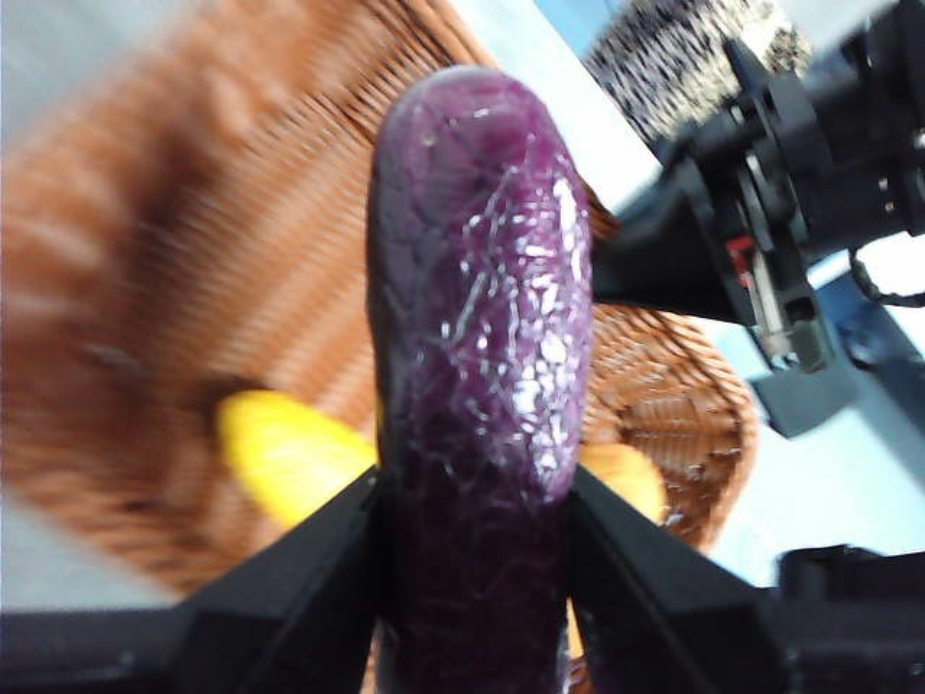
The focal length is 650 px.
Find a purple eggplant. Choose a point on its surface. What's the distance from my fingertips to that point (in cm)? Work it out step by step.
Where the fingertips would meet: pixel (473, 480), depth ≈ 13.3 cm
Purple eggplant: pixel (484, 375), depth ≈ 9.6 cm
Ahead = object depth − fingertip depth = 9.6 − 13.3 = -3.7 cm
Right of the fingertips ≈ 0.2 cm
Down from the fingertips ≈ -2.3 cm
Total distance = √(ahead² + right² + down²) = √((-3.7)² + 0.2² + (-2.3)²) = 4.4 cm
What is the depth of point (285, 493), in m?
0.228
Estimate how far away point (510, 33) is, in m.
0.675
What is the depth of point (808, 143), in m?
0.206
